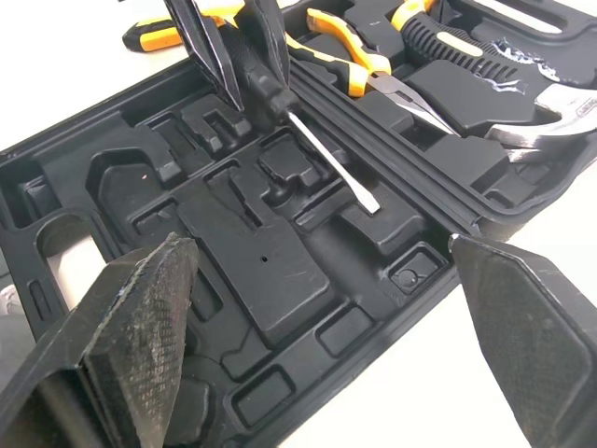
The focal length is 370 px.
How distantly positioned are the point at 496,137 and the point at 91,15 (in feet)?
1.250

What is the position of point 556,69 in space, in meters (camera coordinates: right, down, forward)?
(0.162, -0.096, 0.226)

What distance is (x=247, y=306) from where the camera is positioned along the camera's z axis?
0.166 meters

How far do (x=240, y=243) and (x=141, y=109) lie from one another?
0.436 feet

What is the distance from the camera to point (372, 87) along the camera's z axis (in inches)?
9.10

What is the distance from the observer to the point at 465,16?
267 mm

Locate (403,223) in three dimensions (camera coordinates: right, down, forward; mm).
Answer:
(54, 0, 184)

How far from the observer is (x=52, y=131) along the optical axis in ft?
0.763

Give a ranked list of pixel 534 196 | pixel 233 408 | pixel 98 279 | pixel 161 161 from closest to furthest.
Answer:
pixel 98 279 → pixel 233 408 → pixel 534 196 → pixel 161 161

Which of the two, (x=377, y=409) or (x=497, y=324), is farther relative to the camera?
(x=377, y=409)

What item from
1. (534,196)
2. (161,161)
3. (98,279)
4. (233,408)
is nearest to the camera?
(98,279)

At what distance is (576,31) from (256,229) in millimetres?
249

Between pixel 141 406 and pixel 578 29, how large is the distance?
0.322 metres

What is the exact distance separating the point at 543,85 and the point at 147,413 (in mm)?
262

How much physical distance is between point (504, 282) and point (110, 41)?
0.377 m

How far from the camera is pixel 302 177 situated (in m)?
0.204

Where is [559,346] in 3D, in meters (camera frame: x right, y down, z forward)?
(0.043, 0.020, 0.059)

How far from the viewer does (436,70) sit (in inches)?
9.12

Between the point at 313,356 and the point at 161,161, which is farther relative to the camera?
the point at 161,161

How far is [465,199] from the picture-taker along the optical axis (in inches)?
7.06

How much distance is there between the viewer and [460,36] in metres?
0.245

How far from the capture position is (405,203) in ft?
0.621

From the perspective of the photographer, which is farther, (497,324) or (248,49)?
(248,49)
